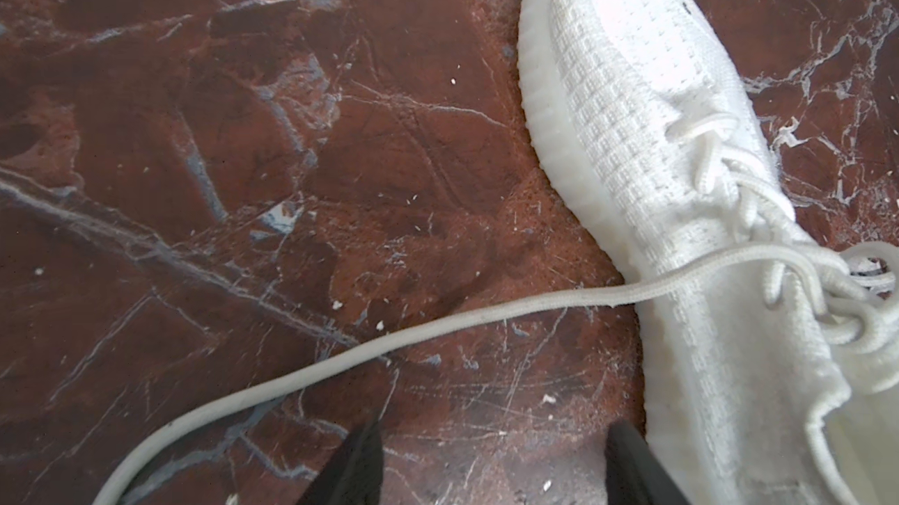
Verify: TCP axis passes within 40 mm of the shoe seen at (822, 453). nope
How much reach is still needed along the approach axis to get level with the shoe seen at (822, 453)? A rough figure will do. 0.01 m from the fingertips.
